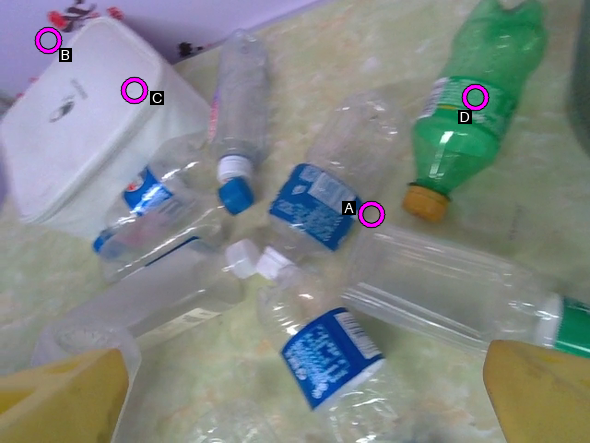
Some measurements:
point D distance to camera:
23.3 centimetres
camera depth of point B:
54.6 centimetres
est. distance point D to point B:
62.2 centimetres
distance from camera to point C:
36.4 centimetres
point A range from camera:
29.8 centimetres
